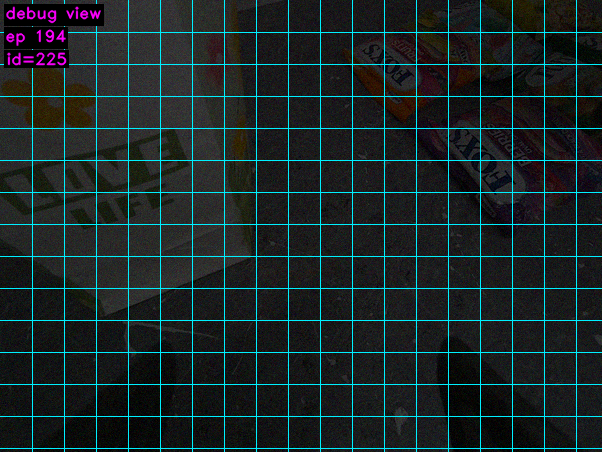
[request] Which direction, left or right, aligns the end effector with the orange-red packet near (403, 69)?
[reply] Right
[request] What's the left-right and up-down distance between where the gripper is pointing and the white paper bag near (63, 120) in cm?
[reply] 9.1 cm left; 5.8 cm up
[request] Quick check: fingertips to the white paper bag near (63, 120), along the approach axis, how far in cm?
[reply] Approximately 5.3 cm
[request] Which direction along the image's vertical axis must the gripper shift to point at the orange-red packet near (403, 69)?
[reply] Up
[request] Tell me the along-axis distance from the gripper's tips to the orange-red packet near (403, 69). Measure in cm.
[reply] Approximately 31.0 cm
